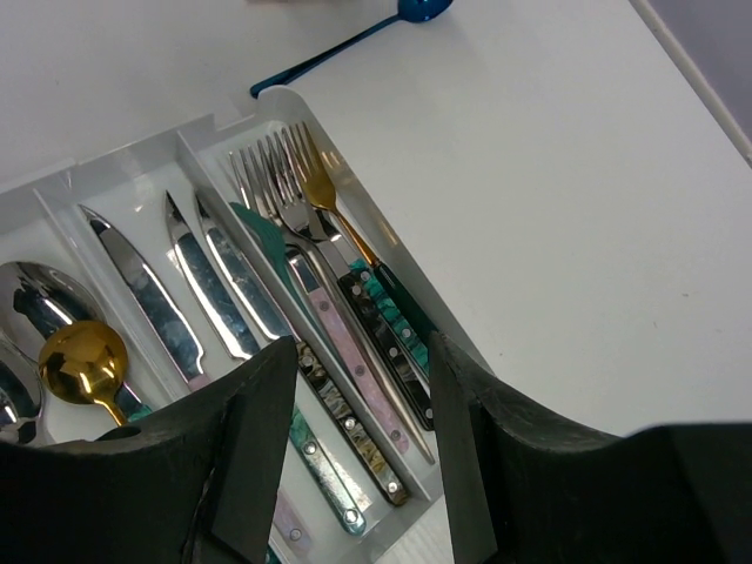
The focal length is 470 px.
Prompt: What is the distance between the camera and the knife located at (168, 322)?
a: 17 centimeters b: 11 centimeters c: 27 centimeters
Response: c

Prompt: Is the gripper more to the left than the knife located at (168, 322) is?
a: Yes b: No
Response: b

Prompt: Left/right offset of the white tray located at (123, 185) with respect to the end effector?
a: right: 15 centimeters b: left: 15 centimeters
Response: b

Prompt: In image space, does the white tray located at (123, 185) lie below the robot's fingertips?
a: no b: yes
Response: a

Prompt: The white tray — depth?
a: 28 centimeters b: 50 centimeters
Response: a

